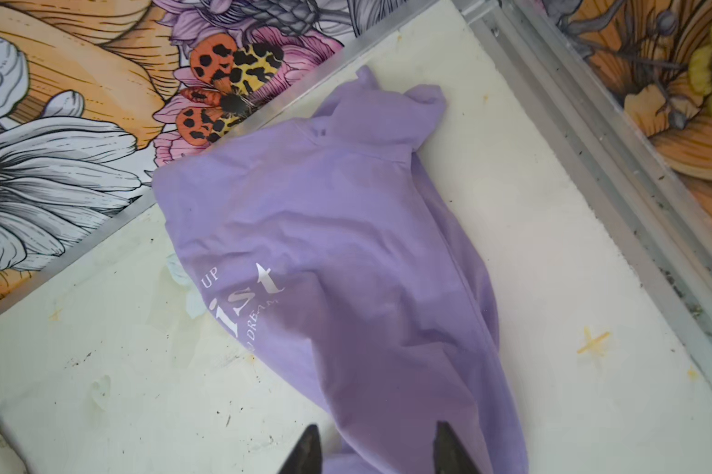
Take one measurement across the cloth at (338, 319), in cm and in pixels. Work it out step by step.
Actual span ≈ 19.8 cm
Edges: (244, 343), (489, 283)
Apparent span = √((489 - 244)² + (343 - 283)²) = 252 px
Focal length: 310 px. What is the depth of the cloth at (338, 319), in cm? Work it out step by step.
Distance = focal length · actual span / apparent span = 310 · 19.8 / 252 = 24.4 cm
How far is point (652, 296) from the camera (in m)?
0.206
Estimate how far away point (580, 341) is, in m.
0.215
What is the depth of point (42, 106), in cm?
28.3
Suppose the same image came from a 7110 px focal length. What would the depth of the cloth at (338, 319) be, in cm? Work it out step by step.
Distance = focal length · actual span / apparent span = 7110 · 19.8 / 252 = 558.6 cm
